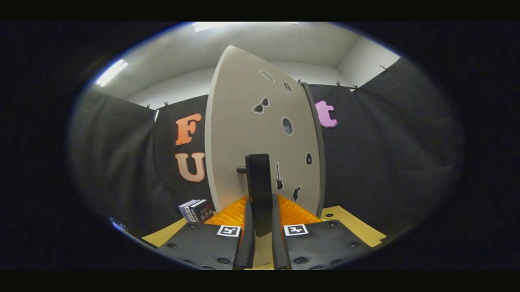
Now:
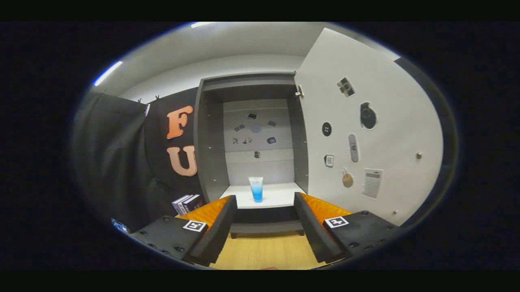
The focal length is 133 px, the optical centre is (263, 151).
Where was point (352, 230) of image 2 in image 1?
on the gripper
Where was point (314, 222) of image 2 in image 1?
on the gripper
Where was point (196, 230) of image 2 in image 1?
on the gripper
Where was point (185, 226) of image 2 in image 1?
on the gripper
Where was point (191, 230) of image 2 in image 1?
on the gripper
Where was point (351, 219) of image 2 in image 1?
on the gripper
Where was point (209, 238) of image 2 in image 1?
on the gripper
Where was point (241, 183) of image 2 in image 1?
hidden
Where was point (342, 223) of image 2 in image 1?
on the gripper
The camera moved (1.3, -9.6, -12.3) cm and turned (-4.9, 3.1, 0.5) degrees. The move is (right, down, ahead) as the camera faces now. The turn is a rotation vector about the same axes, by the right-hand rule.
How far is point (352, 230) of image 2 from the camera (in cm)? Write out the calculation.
Match in image 1: it moves with the camera, so can't triangulate
Depth by eye ~ 5.5 cm
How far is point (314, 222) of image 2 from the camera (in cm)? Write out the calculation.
Match in image 1: it moves with the camera, so can't triangulate
Depth by eye ~ 8.2 cm
